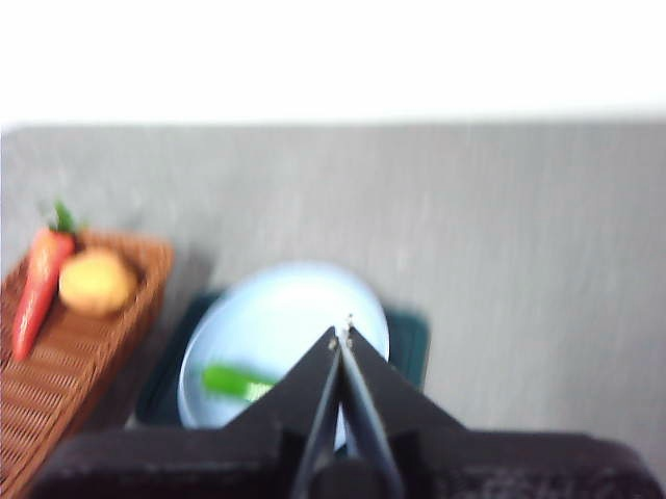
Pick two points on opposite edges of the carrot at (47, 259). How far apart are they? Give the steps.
Physical size ≈ 16.2 cm
Opposite edges: (12, 340), (68, 212)
Size in the image = √((68 - 12)² + (340 - 212)²) = 140 px
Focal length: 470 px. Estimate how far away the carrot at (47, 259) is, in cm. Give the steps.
Depth = focal length · physical size / size in the image = 470 · 16.2 / 140 = 54.4 cm
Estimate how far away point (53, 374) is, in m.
0.494
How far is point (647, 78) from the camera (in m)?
0.568
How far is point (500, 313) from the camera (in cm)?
45.6
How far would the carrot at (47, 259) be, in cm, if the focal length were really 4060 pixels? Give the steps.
Depth = focal length · physical size / size in the image = 4060 · 16.2 / 140 = 469.8 cm
